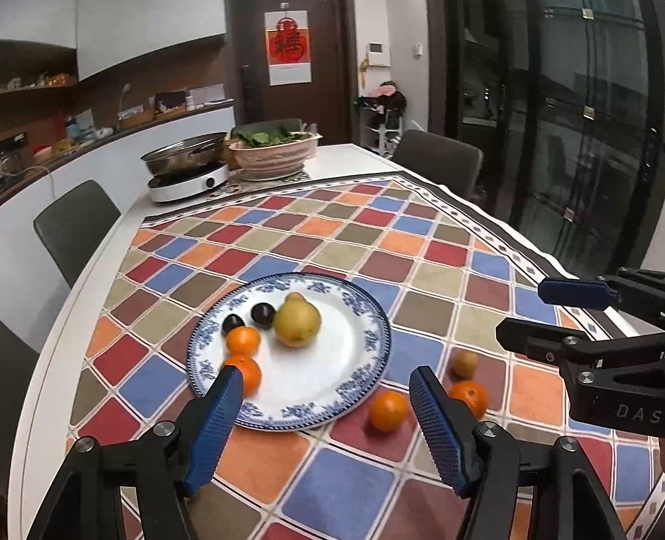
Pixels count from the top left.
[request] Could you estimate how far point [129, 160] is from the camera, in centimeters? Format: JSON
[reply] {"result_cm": 149.6}
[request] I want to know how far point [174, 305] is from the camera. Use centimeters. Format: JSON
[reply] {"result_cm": 36.8}
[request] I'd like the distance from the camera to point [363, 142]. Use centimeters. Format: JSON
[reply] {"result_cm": 223.7}
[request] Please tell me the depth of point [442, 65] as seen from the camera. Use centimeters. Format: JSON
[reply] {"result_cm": 149.8}
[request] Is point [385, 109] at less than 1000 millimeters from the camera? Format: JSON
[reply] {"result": false}
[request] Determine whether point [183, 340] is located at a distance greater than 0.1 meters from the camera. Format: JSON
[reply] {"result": true}
